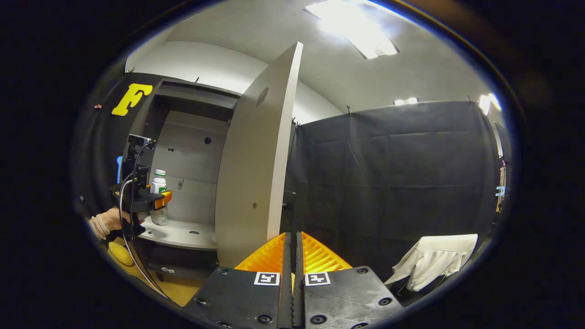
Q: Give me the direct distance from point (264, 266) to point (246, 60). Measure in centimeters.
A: Approximately 250.5 cm.
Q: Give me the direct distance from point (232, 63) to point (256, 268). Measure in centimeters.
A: Approximately 233.1 cm.
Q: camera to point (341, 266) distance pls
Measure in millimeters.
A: Approximately 73 mm.
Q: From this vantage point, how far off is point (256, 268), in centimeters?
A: Approximately 7.3 cm.
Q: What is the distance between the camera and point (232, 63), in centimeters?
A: Approximately 141.0 cm.
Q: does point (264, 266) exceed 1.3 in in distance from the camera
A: Yes.
